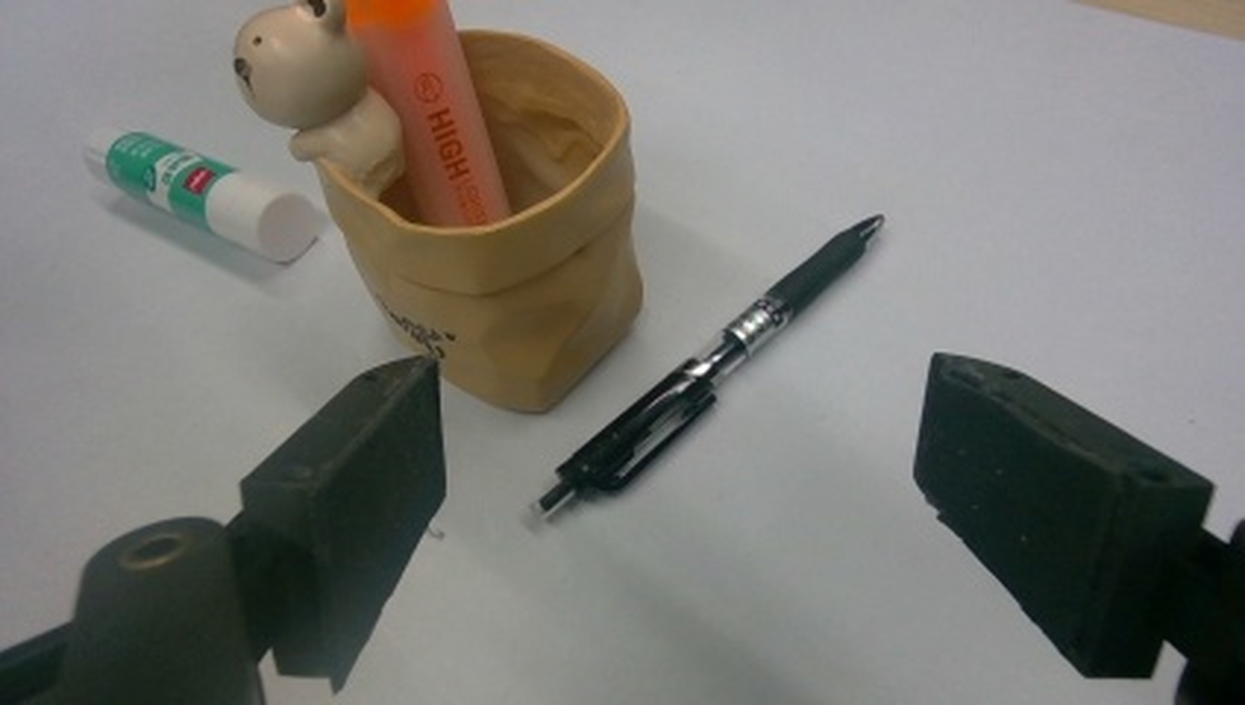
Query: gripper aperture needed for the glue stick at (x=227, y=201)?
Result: 2.4 cm
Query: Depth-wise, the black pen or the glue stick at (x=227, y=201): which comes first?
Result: the black pen
